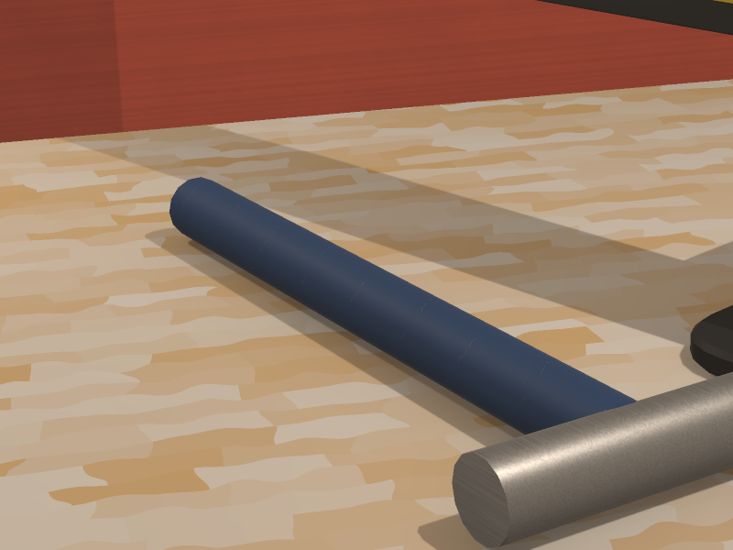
3D distance between the point at x=38, y=478 and the hammer at x=486, y=372 = 139mm.
camera range to the hammer at x=486, y=372 = 554mm.
the point at x=581, y=147 range from camera = 853mm.
measured depth of the point at x=38, y=478 = 536mm.
the point at x=192, y=198 depth estimate = 718mm.
